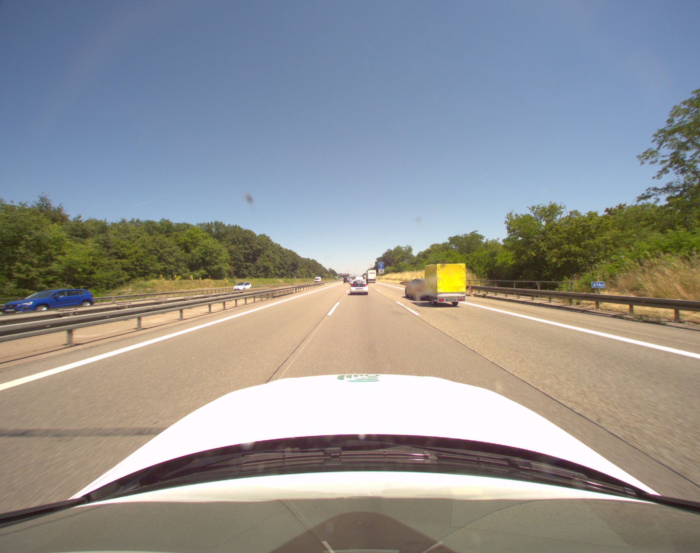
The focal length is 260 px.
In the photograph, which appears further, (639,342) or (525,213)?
(525,213)

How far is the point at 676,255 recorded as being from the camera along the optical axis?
11929 mm

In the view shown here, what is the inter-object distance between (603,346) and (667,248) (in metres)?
11.8

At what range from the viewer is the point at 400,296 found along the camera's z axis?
858 inches

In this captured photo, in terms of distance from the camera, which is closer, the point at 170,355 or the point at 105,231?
the point at 170,355

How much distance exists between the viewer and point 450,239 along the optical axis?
6585 centimetres

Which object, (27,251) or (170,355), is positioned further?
(27,251)

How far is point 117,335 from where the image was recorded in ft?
24.3

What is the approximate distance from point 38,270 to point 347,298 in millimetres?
42559

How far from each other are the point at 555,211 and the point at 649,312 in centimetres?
2836

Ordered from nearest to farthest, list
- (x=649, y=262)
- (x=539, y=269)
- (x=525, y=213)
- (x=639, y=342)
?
(x=639, y=342)
(x=649, y=262)
(x=539, y=269)
(x=525, y=213)

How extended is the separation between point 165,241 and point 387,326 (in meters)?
65.2

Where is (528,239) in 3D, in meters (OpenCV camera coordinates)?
(21.93, -4.35, 33.05)

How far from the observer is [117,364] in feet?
15.5

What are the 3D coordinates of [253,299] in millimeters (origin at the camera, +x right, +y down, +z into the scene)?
(-6786, 1590, 17606)

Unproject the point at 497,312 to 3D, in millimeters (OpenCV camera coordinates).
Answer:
(6040, 1587, 11127)

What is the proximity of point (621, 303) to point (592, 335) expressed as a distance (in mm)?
4714

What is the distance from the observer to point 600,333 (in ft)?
23.6

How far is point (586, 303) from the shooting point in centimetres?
1206

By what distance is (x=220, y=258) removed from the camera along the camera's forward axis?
7007 centimetres

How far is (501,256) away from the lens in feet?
149

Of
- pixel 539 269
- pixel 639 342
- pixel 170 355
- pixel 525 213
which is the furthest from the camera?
pixel 525 213

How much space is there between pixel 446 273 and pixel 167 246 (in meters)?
65.7
